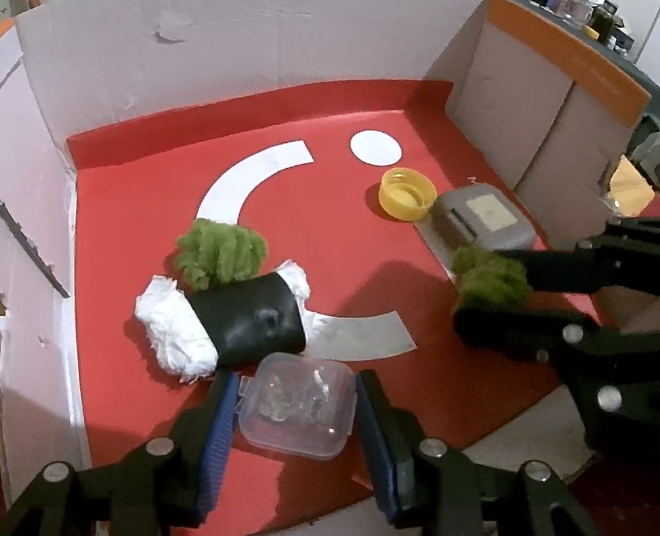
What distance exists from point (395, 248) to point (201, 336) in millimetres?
102

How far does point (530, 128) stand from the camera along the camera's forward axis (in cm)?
19.5

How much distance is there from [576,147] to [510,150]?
0.173 feet

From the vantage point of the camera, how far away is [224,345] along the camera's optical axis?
11.6 cm

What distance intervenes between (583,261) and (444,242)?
0.07 meters

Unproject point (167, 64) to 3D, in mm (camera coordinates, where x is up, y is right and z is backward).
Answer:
(108, -81, -154)

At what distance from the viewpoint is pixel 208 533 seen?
9.1cm

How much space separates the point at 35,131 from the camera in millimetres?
123

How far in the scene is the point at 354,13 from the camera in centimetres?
17.2

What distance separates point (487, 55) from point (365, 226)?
16.0 centimetres

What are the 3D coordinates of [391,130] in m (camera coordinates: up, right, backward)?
(0.092, 0.042, -0.227)

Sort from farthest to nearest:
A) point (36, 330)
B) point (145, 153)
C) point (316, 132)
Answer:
point (316, 132), point (145, 153), point (36, 330)

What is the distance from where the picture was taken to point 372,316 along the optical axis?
0.497 ft

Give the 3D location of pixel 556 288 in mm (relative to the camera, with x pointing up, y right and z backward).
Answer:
(-8, 97, -133)

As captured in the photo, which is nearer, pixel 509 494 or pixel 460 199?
pixel 509 494

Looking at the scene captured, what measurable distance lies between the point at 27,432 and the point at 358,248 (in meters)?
0.15

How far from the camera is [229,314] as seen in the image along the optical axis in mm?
121

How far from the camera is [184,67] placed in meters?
0.16

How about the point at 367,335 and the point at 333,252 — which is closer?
the point at 367,335

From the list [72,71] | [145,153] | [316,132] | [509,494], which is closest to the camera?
[509,494]

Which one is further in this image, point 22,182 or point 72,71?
point 72,71

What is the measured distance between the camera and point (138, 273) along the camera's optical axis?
5.75 inches

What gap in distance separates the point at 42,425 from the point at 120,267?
0.08m
